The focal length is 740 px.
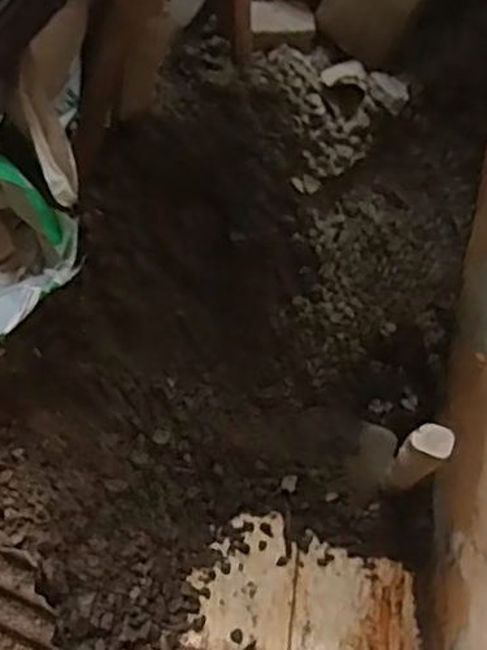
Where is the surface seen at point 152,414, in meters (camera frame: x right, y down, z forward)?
(-0.164, 0.159, 1.314)

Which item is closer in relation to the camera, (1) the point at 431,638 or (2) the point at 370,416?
(1) the point at 431,638

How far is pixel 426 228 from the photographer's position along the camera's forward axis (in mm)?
1387

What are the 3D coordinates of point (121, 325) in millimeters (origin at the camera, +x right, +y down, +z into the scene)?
(-211, 1, 1258)

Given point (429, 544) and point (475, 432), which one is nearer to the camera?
point (475, 432)

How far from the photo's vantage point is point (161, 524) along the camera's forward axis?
1.331 m

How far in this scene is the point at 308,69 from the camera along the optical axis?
1.296 m

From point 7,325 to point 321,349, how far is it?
0.631 meters

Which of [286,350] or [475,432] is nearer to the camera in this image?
[475,432]

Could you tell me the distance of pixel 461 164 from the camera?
4.424 feet

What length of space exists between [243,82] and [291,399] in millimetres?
592

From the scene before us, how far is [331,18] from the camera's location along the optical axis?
1.291 metres

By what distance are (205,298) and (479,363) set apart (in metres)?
0.465

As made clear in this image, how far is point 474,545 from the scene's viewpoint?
1197 mm

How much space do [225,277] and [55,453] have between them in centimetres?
42.0

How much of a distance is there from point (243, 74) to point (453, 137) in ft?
1.278

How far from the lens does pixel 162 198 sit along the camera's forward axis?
1215 mm

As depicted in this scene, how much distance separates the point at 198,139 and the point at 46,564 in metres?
0.739

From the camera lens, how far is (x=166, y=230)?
124.0cm

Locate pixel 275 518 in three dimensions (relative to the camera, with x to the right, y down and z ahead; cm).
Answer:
(5.8, 36.3, 140.4)

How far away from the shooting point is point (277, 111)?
1256mm
